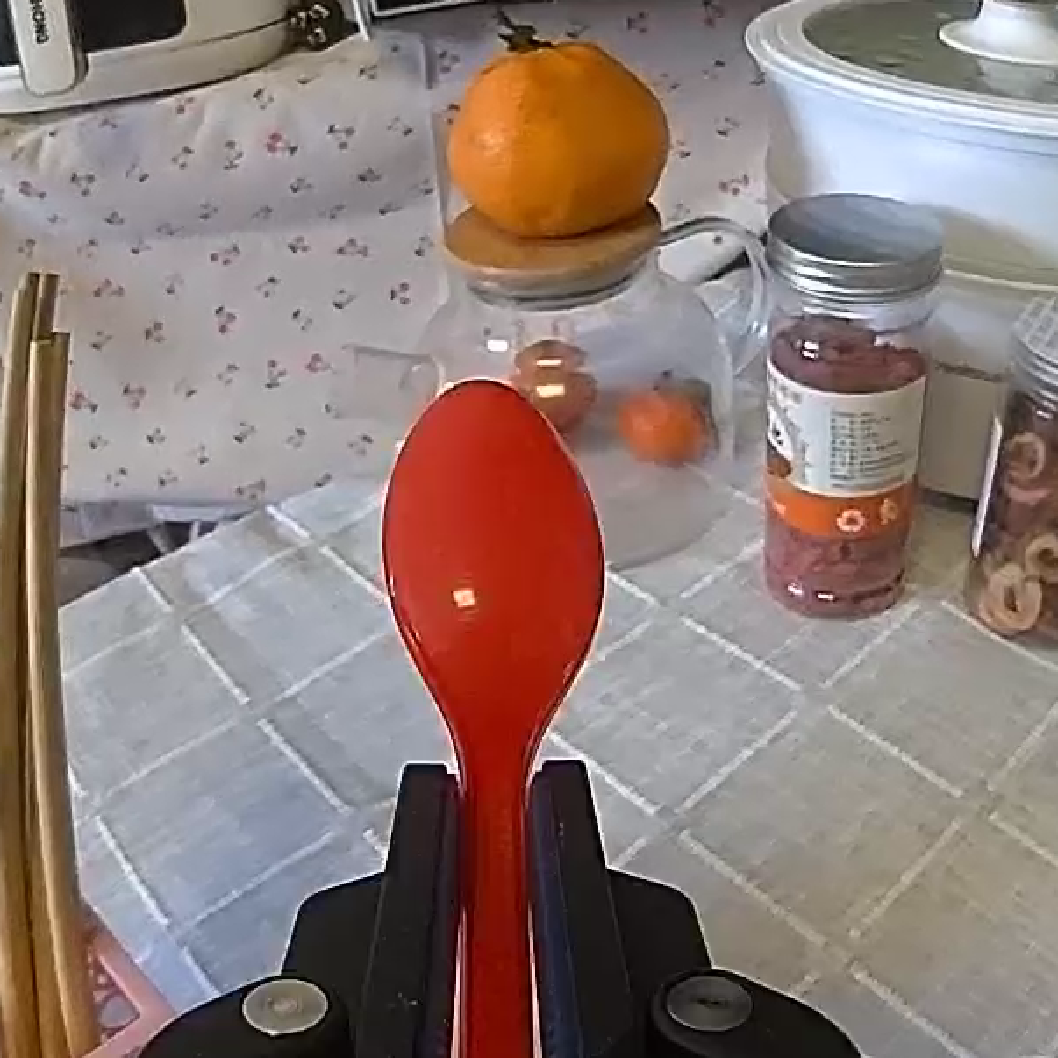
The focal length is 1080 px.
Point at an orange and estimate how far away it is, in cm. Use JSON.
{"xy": [557, 135], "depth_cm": 35.5}
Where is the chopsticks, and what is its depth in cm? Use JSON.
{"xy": [13, 690], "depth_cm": 21.3}
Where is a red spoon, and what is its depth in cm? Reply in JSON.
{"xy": [493, 586], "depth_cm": 12.4}
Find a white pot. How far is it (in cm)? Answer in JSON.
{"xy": [1002, 164], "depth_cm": 32.4}
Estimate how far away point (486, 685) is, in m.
0.12
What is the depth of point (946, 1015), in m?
0.27
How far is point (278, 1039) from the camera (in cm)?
7.4
